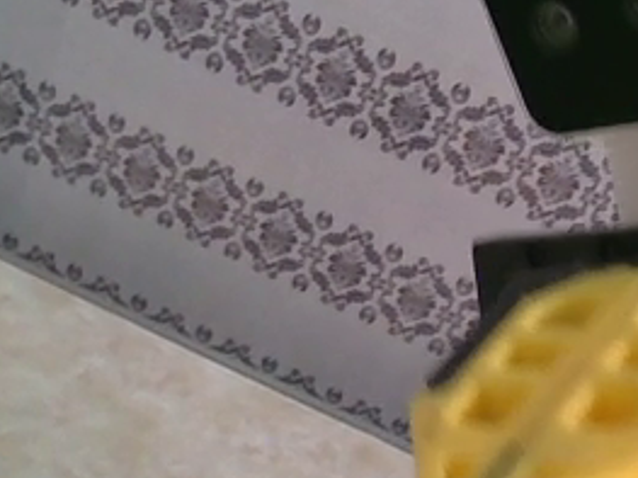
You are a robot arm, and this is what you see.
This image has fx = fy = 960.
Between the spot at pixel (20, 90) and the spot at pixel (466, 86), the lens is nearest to the spot at pixel (466, 86).
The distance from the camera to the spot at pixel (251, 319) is 79 centimetres.
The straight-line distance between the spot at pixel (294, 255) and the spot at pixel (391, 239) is 8 centimetres.
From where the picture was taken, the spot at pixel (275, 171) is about 75 centimetres away.
